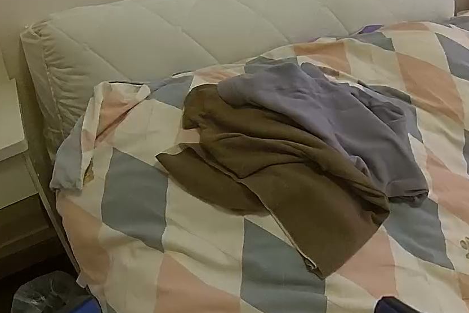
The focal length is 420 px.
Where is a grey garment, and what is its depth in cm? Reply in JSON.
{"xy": [365, 124], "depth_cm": 70.3}
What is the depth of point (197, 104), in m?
0.718
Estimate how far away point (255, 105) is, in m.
0.667
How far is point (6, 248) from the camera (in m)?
1.109
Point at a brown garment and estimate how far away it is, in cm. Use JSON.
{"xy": [253, 161], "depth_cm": 61.7}
